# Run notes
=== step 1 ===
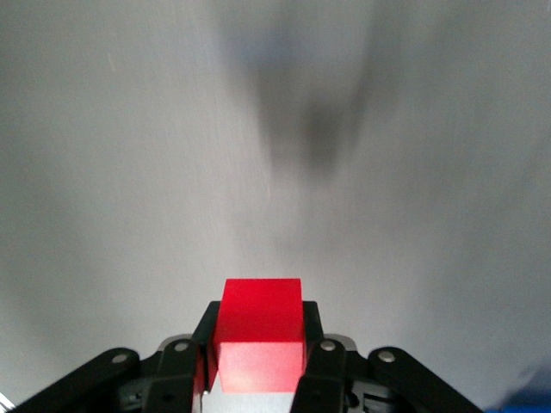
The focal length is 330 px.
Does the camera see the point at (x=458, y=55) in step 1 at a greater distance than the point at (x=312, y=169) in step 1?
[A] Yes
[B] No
B
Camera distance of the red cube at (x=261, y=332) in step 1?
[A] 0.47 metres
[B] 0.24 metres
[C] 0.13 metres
C
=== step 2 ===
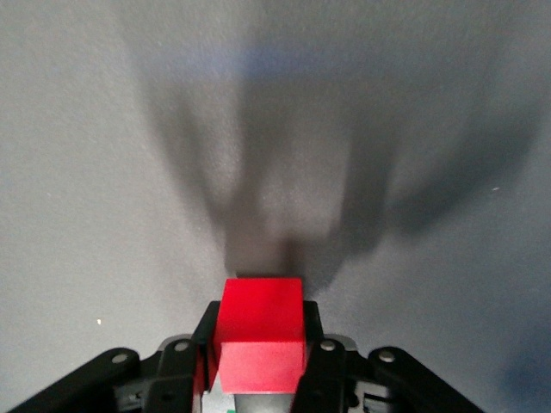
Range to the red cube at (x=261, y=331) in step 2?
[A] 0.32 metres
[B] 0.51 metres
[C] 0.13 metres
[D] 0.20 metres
C
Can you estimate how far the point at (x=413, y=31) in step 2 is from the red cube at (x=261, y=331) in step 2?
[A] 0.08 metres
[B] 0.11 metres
B
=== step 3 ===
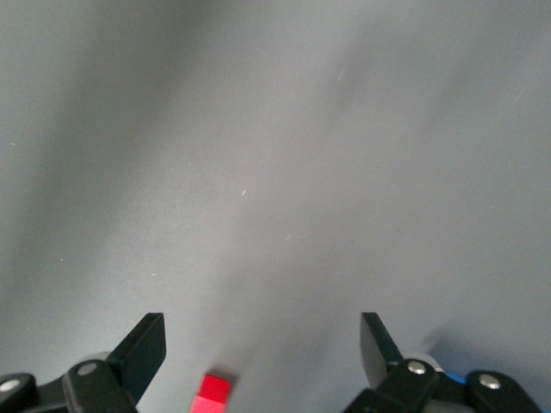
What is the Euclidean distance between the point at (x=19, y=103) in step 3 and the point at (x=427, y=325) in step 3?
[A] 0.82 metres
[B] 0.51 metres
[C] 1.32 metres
B
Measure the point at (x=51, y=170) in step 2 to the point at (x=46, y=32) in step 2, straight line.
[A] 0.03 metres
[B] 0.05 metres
B
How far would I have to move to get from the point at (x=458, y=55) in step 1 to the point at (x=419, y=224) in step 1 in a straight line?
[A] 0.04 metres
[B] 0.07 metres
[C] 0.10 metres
C
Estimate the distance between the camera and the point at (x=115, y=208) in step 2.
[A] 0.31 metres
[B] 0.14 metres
B
